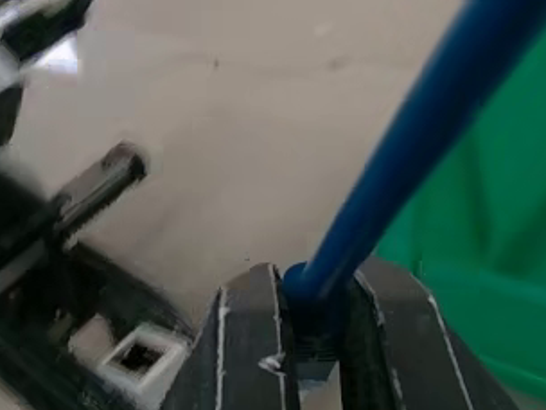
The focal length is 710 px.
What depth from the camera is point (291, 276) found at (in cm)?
8.6

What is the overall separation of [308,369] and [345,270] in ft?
0.071

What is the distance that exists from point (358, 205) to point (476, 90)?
0.017 metres

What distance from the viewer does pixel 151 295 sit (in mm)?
204

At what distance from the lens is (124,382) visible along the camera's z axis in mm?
166

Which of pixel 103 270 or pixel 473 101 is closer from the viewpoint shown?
pixel 473 101

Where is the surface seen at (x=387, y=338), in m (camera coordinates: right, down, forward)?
(0.011, 0.014, 0.073)

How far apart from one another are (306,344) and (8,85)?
0.127m

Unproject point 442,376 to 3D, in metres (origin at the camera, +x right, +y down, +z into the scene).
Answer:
(0.016, 0.016, 0.069)

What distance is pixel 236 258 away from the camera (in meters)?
0.277

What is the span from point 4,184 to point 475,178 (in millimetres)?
139

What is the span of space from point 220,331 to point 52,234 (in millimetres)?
139

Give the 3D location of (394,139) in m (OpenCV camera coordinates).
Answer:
(0.010, -0.006, 0.062)

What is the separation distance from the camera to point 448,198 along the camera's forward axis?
211mm

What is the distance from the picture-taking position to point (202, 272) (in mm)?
274

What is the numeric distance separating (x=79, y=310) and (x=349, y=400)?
0.144m

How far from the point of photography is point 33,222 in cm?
19.6

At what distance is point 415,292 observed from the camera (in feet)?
0.271

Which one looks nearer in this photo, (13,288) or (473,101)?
(473,101)

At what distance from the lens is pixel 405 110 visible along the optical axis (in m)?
0.061
